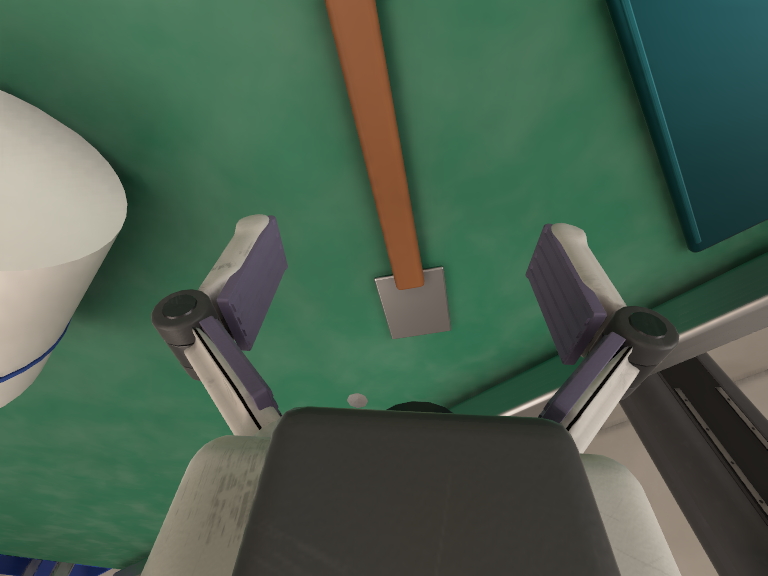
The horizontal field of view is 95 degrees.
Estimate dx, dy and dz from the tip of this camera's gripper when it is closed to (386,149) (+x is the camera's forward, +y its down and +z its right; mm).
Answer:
(25, -47, -8)

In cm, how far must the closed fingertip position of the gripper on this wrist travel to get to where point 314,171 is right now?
7.2

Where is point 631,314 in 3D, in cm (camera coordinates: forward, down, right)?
(9.1, 0.7, 6.5)

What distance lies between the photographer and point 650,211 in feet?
0.633

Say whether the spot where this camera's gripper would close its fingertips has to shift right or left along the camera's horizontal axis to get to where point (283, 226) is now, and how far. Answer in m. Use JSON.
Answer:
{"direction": "left", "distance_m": 0.065}

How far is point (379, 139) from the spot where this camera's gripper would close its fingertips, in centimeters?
5.6

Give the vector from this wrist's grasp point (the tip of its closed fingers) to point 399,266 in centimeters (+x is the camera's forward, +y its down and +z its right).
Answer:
(7.0, 0.4, 0.0)

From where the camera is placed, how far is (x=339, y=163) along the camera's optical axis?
17.2cm

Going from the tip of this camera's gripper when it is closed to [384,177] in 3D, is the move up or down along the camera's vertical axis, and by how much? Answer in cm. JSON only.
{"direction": "up", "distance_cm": 3.7}

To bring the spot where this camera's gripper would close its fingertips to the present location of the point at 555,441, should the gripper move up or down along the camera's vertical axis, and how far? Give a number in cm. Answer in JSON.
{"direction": "down", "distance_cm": 3.2}

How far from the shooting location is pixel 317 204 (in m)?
0.187

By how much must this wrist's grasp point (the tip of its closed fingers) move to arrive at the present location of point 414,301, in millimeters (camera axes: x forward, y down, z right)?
(96, 26, 11)

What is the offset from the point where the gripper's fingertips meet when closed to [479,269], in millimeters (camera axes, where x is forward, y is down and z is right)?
(83, 5, 51)

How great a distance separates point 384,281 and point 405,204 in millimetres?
57

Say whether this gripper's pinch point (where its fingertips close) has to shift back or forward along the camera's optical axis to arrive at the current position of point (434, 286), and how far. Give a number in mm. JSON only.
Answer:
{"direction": "forward", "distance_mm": 88}

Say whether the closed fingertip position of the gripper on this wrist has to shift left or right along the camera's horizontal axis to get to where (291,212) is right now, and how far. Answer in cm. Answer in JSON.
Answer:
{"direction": "left", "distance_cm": 5.9}

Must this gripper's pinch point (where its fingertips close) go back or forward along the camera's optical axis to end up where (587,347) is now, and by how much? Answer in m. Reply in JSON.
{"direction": "back", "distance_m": 0.027}

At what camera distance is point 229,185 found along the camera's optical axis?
0.179 metres

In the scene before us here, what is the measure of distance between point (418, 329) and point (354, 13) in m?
0.181
